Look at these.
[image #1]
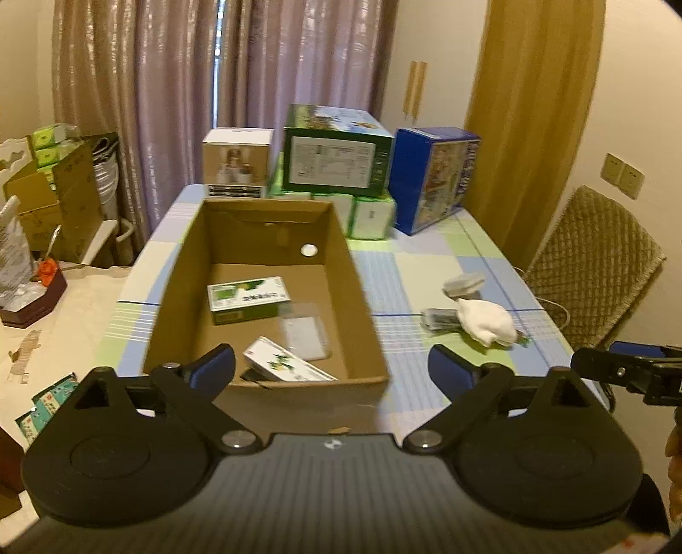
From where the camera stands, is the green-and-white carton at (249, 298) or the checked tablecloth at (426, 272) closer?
the green-and-white carton

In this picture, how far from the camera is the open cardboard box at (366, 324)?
325 mm

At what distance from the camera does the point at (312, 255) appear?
569 mm

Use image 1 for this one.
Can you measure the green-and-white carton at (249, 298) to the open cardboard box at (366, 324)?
198 mm

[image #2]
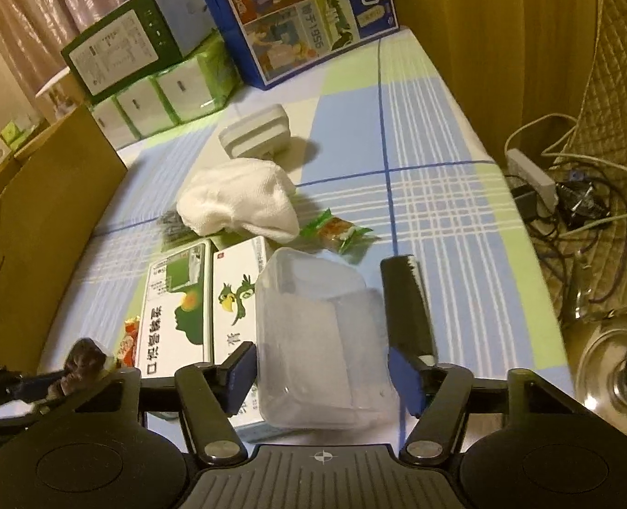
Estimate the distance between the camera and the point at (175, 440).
175 mm

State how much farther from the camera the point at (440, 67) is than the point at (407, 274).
400 mm

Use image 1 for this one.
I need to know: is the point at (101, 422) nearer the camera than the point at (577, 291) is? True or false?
true

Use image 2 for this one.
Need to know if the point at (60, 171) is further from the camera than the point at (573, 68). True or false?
false

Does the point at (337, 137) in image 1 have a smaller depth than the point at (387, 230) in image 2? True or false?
false

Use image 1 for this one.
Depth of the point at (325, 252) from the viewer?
565 mm

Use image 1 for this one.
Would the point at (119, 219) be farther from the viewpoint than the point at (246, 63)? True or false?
true

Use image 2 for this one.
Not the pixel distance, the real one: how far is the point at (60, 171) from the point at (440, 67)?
683 mm

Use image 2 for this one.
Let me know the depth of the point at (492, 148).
733 mm

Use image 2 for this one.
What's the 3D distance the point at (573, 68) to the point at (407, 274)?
774 mm

